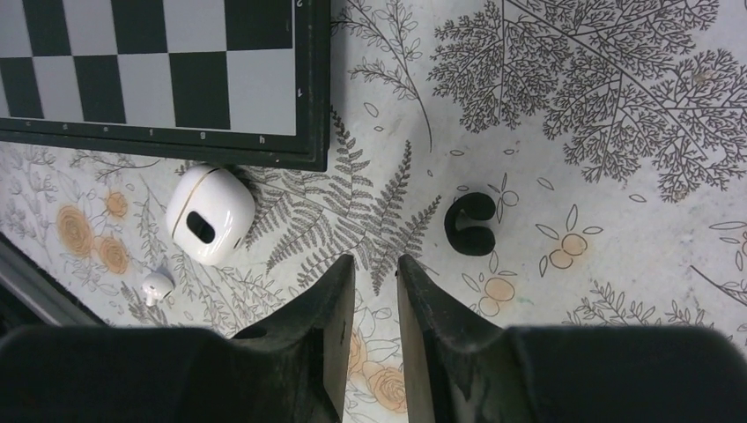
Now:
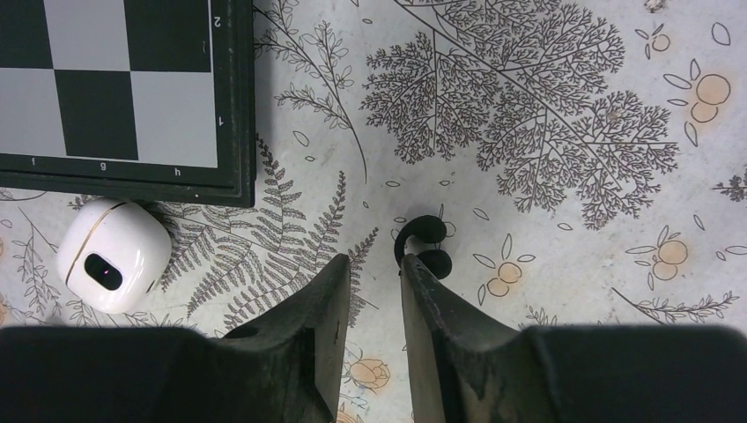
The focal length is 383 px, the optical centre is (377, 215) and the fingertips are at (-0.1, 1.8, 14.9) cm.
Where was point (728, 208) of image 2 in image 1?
out of view
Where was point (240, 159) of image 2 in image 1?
[315, 127]
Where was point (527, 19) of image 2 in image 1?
out of view
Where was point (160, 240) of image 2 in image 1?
[246, 202]
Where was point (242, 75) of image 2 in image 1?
[319, 49]
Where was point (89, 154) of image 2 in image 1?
[192, 125]
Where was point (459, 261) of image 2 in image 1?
[521, 231]
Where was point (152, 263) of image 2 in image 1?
[239, 223]
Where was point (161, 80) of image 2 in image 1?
[251, 58]
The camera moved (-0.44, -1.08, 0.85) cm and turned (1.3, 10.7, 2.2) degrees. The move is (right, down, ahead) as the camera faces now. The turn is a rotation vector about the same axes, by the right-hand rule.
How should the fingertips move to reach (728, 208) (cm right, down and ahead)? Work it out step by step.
In image 1: out of view, so can't triangulate
Estimated depth ≈ 13.9 cm
Right of the camera ≈ 13.0 cm
Down from the camera ≈ -0.3 cm
Offset = (right, down, depth) − fingertips = (13.0, -0.3, 13.9) − (-0.1, 1.8, 14.9) = (13.1, -2.1, -1.0) cm
Is that point where the fingertips would close? no
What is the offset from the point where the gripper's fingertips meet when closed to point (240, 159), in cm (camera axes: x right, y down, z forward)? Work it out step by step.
In image 1: (315, 127)
Lens distortion: small
With the camera's turn undone = (315, 127) rotated by (-1.3, -10.7, -2.2) degrees = (236, 136)
Disparity in y = 136 − 159 = -23 px
Pixels from centre = 136 − 215 = -79 px
Depth = (focal length × move down − pixels from centre × move ahead) / disparity = (383 × (-1.08) − (-79) × 0.85) / (-23) = (-413.64 − (-67.15)) / (-23) = -346.49 / (-23) = 15.1 cm
Right of the camera = (x − centre x) × depth / focal length = (240 − 377) × 15.1 / 383 = -5.4 cm
Down from the camera = (y − centre y) × depth / focal length = (159 − 215) × 15.1 / 383 = -2.2 cm
Offset = (right, down, depth) − fingertips = (-5.4, -2.2, 15.1) − (-0.1, 1.8, 14.9) = (-5.3, -4.0, 0.2) cm
Is that point where the fingertips would close? no
